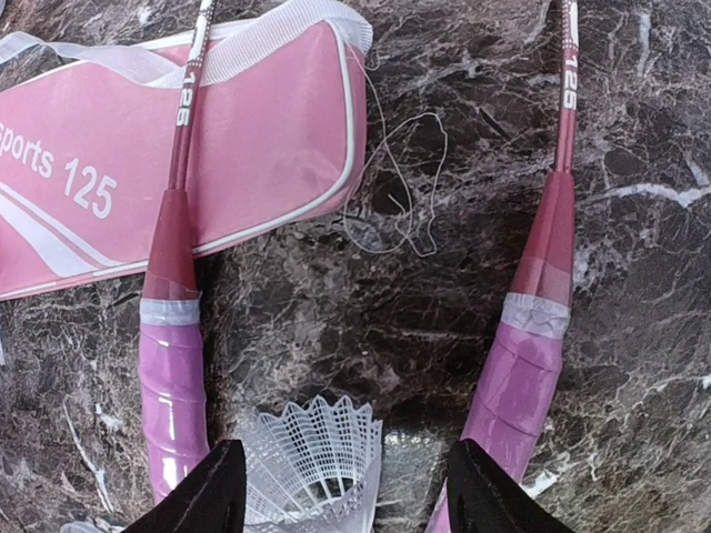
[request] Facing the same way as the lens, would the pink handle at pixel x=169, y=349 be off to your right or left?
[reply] left
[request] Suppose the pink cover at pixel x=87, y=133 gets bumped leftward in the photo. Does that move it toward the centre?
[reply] no
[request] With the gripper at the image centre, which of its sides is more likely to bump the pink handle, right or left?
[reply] left
